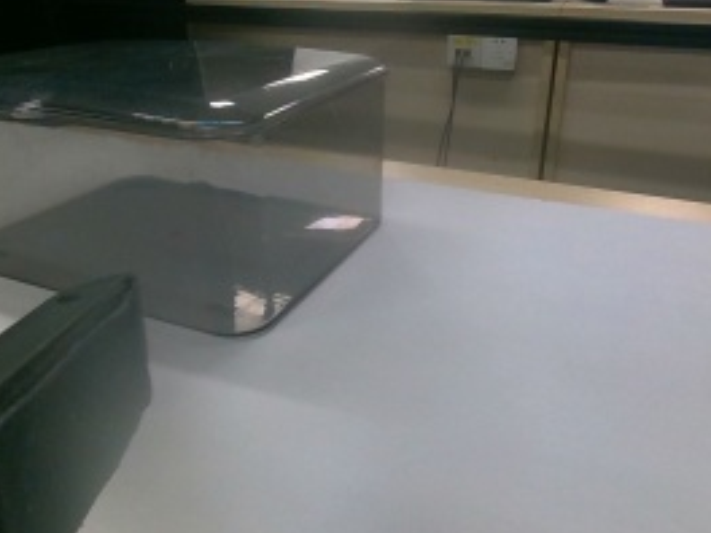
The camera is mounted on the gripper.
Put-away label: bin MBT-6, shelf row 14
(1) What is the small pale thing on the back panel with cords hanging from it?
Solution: It looks like a wall power outlet with something yellowish plugged in.
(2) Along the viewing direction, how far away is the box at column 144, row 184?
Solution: Roughly 25.0 centimeters from the viewpoint.
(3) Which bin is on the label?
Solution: Bin MBT-6.
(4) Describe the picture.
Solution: A smoky see-through box-shaped object sits on a pale tabletop, with a dark gripper part at the lower left and beige panels behind.
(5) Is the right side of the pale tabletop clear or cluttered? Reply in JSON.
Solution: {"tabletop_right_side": "clear"}
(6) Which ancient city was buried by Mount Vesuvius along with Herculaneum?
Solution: Pompeii was buried by the eruption in 79 AD.
